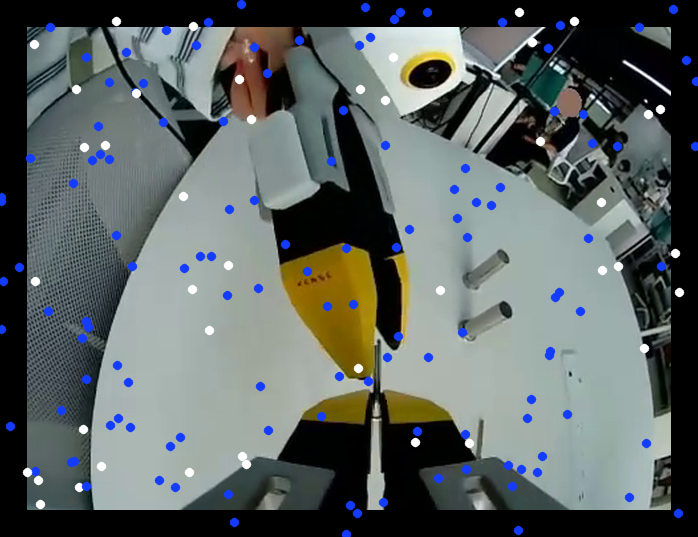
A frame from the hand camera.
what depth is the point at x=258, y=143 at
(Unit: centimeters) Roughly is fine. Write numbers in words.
Nine centimetres
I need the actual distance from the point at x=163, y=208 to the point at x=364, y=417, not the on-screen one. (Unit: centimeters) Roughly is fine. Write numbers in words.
Thirty-two centimetres
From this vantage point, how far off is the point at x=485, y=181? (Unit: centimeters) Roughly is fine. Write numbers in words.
Fifty centimetres
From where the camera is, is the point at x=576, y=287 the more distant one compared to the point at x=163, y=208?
Yes
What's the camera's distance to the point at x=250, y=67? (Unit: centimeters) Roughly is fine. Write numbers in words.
Eleven centimetres
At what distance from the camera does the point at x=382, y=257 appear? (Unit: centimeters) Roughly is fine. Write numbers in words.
Thirteen centimetres
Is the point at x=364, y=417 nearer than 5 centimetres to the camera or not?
No
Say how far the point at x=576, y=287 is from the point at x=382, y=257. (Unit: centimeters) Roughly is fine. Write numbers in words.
Fifty-five centimetres
